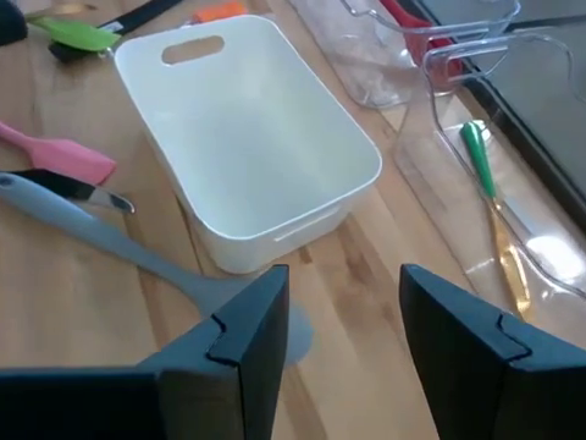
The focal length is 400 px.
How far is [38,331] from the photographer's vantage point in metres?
0.277

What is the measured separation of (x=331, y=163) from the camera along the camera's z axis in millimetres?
346

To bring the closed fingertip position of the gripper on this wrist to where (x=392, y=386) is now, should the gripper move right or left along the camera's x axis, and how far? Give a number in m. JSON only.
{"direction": "right", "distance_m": 0.056}

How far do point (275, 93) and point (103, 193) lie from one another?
0.588 feet

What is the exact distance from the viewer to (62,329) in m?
0.279

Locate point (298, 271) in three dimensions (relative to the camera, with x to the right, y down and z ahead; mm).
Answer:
(5, 42, 323)

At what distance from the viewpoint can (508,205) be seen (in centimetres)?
38.3

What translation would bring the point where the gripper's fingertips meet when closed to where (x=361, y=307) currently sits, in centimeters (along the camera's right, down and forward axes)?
(3.8, 5.2, 20.7)

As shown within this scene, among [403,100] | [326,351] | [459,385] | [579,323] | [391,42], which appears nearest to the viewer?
[459,385]

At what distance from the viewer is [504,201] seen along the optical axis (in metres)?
0.385

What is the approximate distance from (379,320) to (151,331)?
169 millimetres

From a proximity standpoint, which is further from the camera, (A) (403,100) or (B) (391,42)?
(B) (391,42)

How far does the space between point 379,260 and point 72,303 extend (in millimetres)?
235

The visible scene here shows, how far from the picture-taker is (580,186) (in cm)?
39.0

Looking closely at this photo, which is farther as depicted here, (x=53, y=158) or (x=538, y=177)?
(x=538, y=177)

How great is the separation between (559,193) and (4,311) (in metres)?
0.494

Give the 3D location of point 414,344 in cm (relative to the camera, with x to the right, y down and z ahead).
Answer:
(2.9, 3.0, 9.4)

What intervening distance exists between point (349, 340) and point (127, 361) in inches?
6.18

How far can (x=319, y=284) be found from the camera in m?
0.320

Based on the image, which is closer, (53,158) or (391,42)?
(53,158)

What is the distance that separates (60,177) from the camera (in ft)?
1.090

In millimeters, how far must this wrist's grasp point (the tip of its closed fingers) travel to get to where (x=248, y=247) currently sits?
158

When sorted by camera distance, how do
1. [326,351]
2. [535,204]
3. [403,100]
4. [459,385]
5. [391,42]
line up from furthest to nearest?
[391,42] > [403,100] > [535,204] > [326,351] > [459,385]

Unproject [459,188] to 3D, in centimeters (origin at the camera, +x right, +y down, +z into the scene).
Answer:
(16.7, -3.1, 38.9)

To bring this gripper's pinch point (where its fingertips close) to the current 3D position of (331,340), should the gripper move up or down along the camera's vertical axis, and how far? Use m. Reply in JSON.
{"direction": "down", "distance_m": 0.073}

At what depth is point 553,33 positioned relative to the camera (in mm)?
2123

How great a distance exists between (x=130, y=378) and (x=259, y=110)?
0.386m
